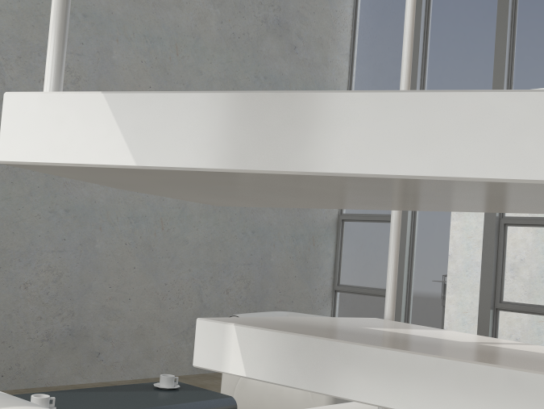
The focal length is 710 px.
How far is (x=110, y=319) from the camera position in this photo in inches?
222

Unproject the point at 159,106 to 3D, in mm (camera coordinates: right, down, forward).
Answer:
(-86, -75, 541)

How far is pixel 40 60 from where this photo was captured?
5.18m

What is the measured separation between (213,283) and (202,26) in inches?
90.6

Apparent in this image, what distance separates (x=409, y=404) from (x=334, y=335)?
124 mm

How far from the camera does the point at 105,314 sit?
559 centimetres

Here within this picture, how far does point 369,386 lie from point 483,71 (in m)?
6.65

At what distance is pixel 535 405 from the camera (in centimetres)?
63

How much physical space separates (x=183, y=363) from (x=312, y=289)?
1846mm

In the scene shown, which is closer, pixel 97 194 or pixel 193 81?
pixel 97 194

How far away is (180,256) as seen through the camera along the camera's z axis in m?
6.18

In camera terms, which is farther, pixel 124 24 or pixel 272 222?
pixel 272 222

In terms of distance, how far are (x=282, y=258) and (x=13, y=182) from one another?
2974mm

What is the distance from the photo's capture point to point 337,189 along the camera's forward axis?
23.2 inches

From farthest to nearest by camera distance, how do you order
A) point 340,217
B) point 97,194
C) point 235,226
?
point 340,217 > point 235,226 > point 97,194

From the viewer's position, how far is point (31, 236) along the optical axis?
512 cm

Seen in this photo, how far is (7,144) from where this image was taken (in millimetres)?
580

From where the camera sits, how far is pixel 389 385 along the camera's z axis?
2.33ft

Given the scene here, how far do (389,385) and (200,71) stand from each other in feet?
19.1

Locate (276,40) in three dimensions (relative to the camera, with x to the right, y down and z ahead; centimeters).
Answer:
(5, -161, 708)

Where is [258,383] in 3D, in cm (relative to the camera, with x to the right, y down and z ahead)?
(-8, 110, 438)

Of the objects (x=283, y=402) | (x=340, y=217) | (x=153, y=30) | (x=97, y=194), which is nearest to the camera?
(x=283, y=402)

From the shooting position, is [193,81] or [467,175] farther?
[193,81]
